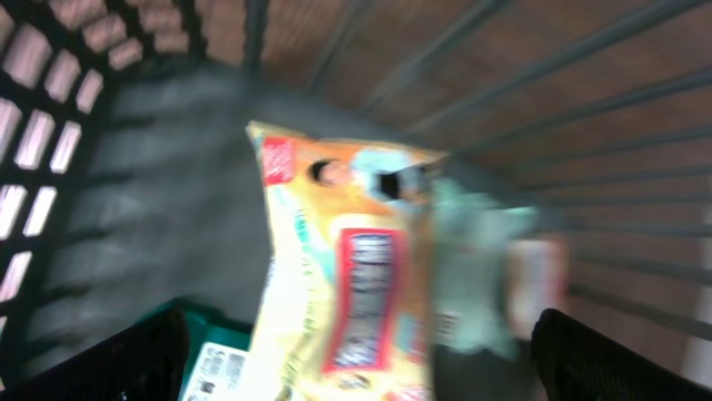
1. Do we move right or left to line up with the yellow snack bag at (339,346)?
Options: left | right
left
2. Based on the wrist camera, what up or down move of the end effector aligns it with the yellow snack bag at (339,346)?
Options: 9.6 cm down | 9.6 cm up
9.6 cm down
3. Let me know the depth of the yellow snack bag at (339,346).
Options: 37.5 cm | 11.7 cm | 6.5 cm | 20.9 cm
20.9 cm
